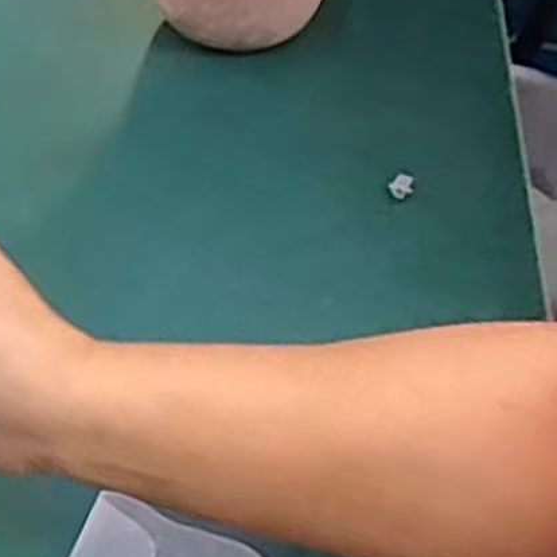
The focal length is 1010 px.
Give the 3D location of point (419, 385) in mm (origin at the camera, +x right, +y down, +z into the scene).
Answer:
(46, 35, 348)

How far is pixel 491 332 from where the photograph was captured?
1.192 ft

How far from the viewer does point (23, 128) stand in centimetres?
61.3

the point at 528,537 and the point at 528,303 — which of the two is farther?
the point at 528,303

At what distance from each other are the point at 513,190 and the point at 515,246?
4.9 centimetres

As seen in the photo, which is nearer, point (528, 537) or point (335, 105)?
point (528, 537)

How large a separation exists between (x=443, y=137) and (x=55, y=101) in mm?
245

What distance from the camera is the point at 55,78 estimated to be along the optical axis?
0.660 metres

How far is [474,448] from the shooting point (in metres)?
0.343

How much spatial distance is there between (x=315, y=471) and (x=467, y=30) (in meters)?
0.487

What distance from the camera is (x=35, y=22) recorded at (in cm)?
72.0

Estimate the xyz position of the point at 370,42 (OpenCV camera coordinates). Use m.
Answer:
(0.063, -0.165, 0.716)

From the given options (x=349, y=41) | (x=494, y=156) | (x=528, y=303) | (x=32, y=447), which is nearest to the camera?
(x=32, y=447)

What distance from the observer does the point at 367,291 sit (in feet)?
1.793

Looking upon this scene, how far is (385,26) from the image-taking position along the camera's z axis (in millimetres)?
733

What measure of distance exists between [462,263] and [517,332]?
20.0 centimetres

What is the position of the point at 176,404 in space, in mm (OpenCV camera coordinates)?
(-35, 43, 342)

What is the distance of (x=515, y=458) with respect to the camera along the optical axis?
1.128 feet

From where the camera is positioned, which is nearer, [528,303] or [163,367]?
[163,367]

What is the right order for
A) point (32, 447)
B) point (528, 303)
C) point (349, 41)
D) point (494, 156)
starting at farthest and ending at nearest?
point (349, 41) → point (494, 156) → point (528, 303) → point (32, 447)

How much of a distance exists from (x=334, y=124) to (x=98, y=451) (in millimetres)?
346

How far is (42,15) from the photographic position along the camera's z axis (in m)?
0.730

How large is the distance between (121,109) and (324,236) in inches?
6.63
